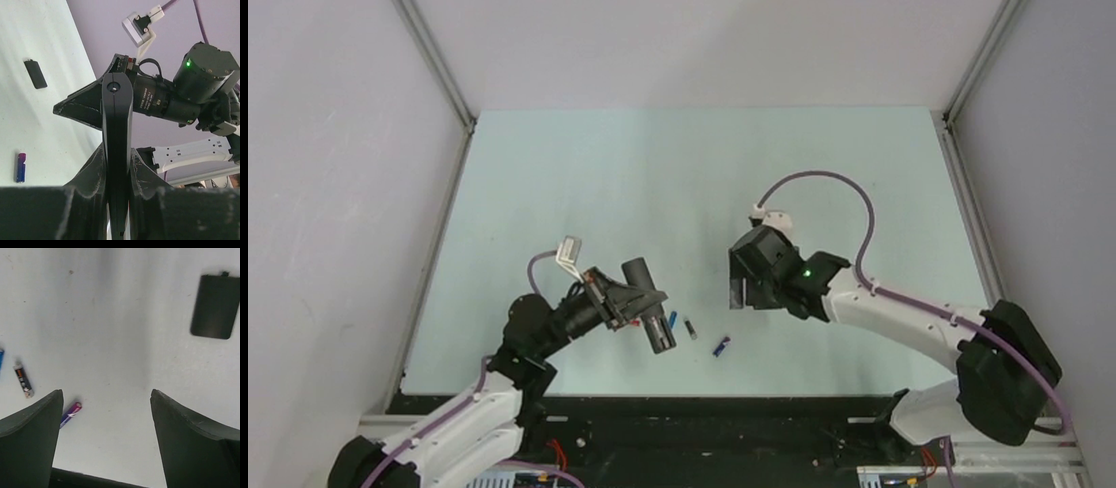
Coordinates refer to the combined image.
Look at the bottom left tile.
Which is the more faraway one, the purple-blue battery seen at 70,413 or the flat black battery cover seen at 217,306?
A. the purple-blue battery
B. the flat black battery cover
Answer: A
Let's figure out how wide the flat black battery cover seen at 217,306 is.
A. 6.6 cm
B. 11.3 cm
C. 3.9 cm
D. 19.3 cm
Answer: C
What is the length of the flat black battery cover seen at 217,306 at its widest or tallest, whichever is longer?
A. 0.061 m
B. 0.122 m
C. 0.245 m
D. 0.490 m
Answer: A
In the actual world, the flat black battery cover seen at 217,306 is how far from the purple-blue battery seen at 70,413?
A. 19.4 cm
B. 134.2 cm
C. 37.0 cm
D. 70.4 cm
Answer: A
